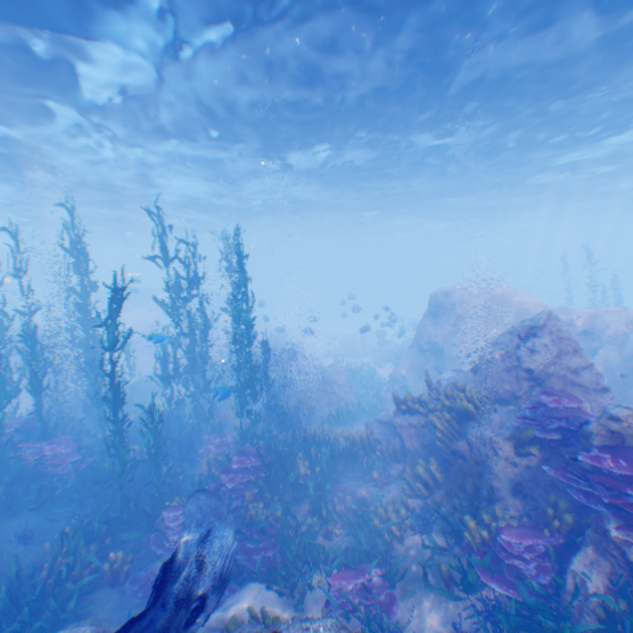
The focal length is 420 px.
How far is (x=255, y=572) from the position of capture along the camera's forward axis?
8416 mm

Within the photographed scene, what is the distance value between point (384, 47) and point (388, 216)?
30.6 meters

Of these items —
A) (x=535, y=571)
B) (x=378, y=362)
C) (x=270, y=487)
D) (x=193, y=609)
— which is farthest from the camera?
(x=378, y=362)

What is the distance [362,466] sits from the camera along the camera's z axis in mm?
11548

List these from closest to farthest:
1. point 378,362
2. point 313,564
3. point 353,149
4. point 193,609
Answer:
point 193,609
point 313,564
point 353,149
point 378,362

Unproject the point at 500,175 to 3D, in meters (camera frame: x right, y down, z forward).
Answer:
(12.33, -9.41, 28.56)

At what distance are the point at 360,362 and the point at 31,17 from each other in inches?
1030

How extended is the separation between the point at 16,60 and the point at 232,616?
15.6 m

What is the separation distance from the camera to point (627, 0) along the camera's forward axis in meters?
11.2

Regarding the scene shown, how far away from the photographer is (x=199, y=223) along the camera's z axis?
41.9 m

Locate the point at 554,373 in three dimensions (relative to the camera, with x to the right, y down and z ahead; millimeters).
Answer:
(5471, 1316, 9850)

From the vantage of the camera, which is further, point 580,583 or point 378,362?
point 378,362

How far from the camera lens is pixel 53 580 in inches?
328

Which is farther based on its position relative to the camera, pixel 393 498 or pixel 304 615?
pixel 393 498

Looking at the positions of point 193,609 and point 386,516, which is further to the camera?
point 386,516

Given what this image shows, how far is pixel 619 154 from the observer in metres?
24.9

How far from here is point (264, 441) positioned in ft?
45.4

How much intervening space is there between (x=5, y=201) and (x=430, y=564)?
113 feet

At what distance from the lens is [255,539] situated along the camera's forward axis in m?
8.79

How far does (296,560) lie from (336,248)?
2599 inches

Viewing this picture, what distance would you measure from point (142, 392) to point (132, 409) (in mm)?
2771

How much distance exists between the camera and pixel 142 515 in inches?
432

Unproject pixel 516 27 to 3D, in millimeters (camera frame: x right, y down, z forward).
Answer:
(5665, -8185, 12094)
